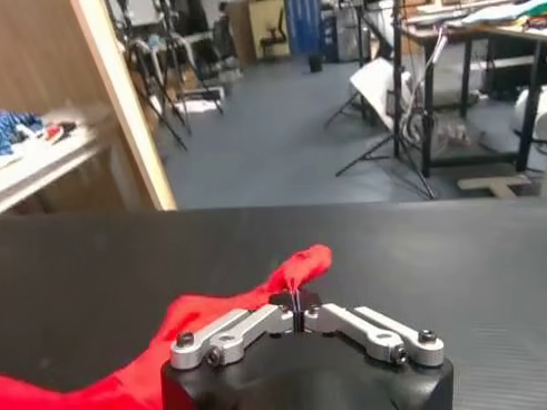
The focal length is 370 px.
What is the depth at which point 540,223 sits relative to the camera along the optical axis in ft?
1.00

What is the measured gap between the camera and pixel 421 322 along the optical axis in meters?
0.24

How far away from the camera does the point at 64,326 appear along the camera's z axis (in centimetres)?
30.1

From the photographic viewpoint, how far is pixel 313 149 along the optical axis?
2.78 m

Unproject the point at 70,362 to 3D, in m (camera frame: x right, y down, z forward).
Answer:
(-0.149, 0.116, 0.266)

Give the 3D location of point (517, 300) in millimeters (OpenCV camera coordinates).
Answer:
(165, 64, 243)

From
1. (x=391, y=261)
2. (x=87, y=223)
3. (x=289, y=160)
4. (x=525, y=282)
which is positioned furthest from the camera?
(x=289, y=160)

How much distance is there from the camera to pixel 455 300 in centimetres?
25.3

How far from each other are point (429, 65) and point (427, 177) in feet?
2.02

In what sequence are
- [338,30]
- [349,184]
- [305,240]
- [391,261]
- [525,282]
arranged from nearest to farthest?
[525,282], [391,261], [305,240], [349,184], [338,30]

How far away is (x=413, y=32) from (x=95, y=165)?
5.351 ft

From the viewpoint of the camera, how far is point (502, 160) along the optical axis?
204.2cm

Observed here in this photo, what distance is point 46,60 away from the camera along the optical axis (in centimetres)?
122.5

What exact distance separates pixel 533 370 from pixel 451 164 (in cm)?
210.9

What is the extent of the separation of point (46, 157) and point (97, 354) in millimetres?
702

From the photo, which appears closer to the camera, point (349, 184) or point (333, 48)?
point (349, 184)

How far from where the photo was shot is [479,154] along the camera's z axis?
2.22 metres

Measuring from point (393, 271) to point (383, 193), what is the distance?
1800mm

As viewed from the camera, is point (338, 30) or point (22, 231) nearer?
point (22, 231)

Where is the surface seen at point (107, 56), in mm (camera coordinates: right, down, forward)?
(-404, -362, 899)

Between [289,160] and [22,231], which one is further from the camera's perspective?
[289,160]

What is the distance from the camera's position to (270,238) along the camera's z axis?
357 millimetres
